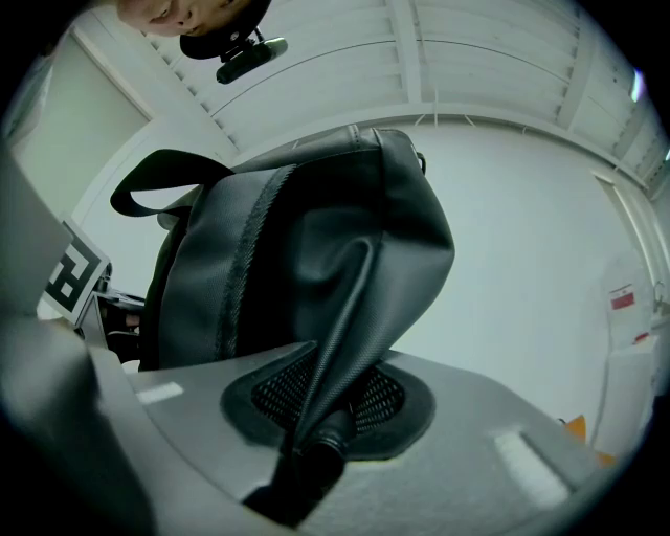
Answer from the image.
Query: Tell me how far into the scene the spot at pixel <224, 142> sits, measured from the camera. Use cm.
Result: 124.2 cm
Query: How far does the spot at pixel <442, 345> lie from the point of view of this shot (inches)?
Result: 18.0 in
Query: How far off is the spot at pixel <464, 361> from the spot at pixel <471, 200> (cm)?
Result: 73.8 cm
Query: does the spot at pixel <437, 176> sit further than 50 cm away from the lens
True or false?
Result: True
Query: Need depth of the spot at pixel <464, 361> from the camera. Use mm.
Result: 410 mm
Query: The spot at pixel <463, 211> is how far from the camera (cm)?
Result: 61.2 cm
